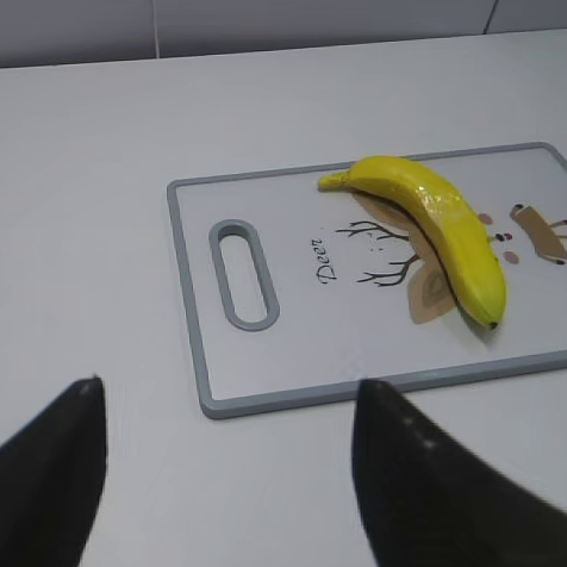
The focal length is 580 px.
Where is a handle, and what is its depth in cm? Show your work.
Position in the image: (224, 229)
Opposite edges: (218, 282), (267, 268)
Size in the image = sqrt((267 - 218)^2 + (282 - 268)^2) = 51 px
True size: about 4.0 cm
Depth = focal length * true size / size in the image = 580 * 4.0 / 51 = 45.5 cm
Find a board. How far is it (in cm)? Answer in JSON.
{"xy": [356, 297], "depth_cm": 42.8}
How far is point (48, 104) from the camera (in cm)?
60.2
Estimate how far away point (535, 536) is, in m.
0.067
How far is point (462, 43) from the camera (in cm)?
66.7
